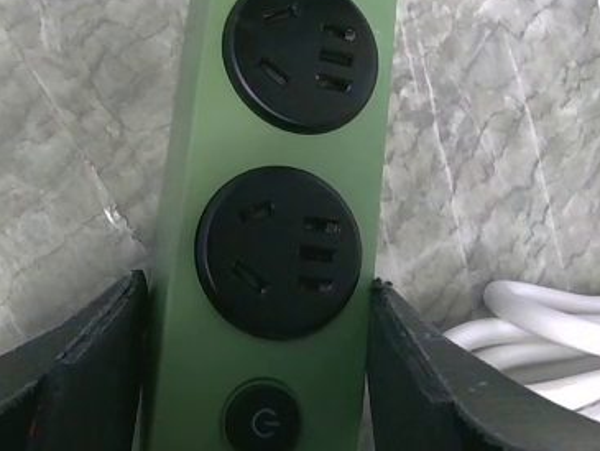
estimated 3D distance, the spot at (222, 331) to the spot at (250, 50) ... 5.7 centimeters.
the green power strip seen at (285, 101) depth (from camera) ... 13.3 centimeters.
true distance the green power strip seen at (285, 101) to the spot at (71, 326) ... 6.1 centimeters.
